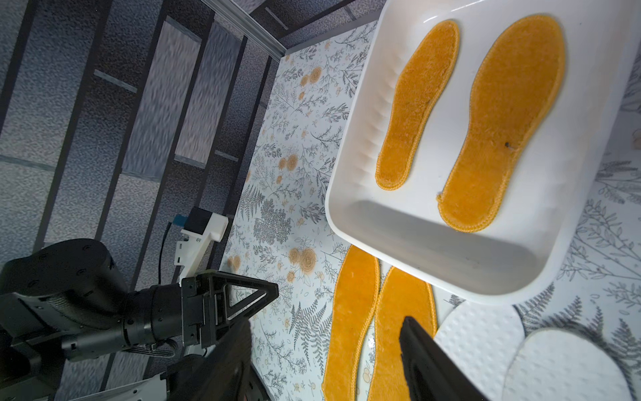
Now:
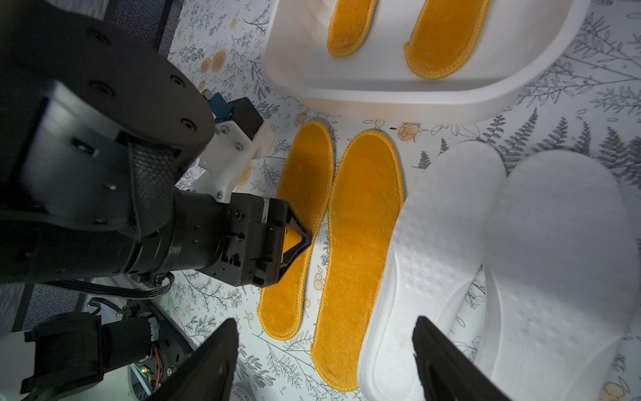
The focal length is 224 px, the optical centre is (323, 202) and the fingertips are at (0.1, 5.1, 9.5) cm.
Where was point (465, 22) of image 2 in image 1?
[487, 193]
